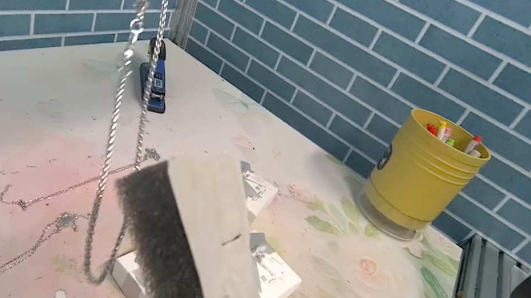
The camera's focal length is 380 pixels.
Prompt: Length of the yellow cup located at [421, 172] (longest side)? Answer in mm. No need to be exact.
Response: 186 millimetres

